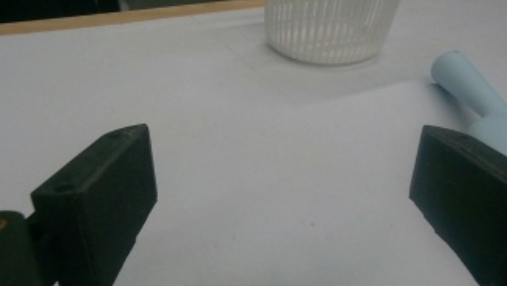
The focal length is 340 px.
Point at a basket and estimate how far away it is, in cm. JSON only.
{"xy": [334, 17], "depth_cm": 29.3}
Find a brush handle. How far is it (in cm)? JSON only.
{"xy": [472, 88], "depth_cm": 25.0}
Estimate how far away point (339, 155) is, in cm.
22.3
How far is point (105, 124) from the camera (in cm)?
23.0
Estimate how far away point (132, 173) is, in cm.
8.7
